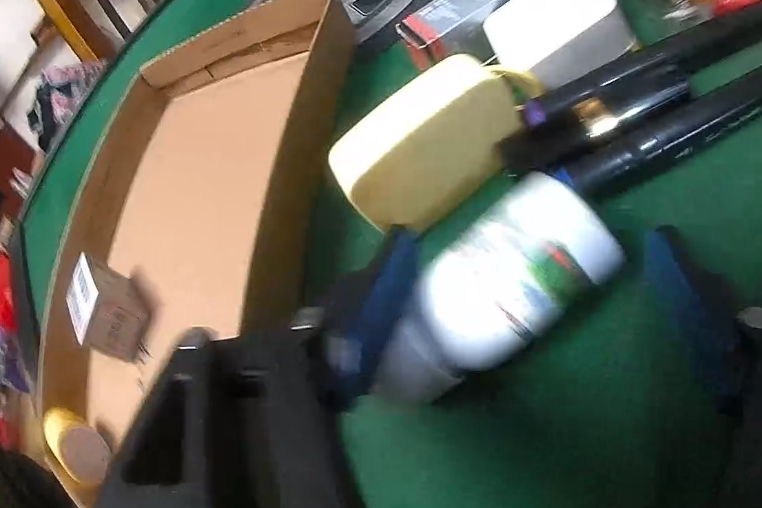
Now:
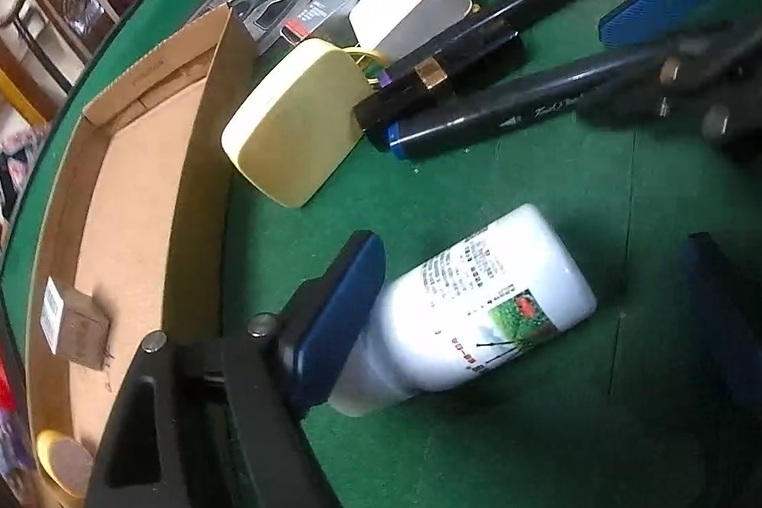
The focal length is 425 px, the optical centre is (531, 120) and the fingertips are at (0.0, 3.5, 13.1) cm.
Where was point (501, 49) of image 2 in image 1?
[674, 99]
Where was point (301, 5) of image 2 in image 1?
out of view
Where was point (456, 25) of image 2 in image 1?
[618, 61]
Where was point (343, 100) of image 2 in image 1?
[486, 132]
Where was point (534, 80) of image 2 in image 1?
[705, 135]
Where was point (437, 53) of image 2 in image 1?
[601, 92]
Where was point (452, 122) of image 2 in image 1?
[614, 175]
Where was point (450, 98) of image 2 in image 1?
[612, 147]
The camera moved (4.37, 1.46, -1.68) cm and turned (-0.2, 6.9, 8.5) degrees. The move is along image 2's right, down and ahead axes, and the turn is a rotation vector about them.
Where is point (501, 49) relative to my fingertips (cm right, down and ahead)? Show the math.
In image 1: (674, 99)
Lens distortion: small
With the camera's turn undone = (674, 99) rotated by (0.2, -6.9, -8.5) degrees = (615, 82)
Parallax in x = 615 − 501 = 114 px
Pixels from centre = 615 − 531 = 84 px
Depth = (focal length × move right − pixels from centre × move ahead) / parallax = (425 × 4.37 − 84 × (-1.68)) / 114 = (1857.25 − (-141.12)) / 114 = 1998.37 / 114 = 17.5 cm
Right of the camera = (x − centre x) × depth / focal length = (501 − 531) × 17.5 / 425 = -1.2 cm
Down from the camera = (y − centre y) × depth / focal length = (49 − 120) × 17.5 / 425 = -2.9 cm
From the fingertips = (right, down, depth) − fingertips = (-1.2, -2.9, 17.5) − (0.0, 3.5, 13.1) = (-1.2, -6.4, 4.4) cm
Between the fingers? no
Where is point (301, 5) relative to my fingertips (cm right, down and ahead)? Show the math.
In image 1: out of view, so can't triangulate
Depth by eye ≈ 25.8 cm
Right of the camera ≈ -16.1 cm
Down from the camera ≈ -8.1 cm
From the fingertips = (right, down, depth) − fingertips = (-16.1, -8.1, 25.8) − (0.0, 3.5, 13.1) = (-16.1, -11.6, 12.7) cm
Between the fingers? no
